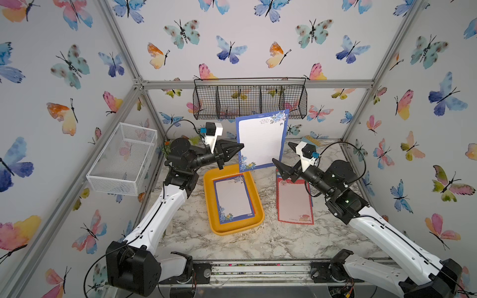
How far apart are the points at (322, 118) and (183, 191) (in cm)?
96.2
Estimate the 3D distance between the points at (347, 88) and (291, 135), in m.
0.41
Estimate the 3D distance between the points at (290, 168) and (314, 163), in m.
0.07
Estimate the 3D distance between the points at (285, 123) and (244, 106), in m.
0.48
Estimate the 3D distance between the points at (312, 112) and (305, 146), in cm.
68.1
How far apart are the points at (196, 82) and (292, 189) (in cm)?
73.8
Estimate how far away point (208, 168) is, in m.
1.09
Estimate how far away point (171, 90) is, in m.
1.00
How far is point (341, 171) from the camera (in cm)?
48.7
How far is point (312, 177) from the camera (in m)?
0.57
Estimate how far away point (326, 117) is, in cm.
114.1
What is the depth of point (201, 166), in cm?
60.2
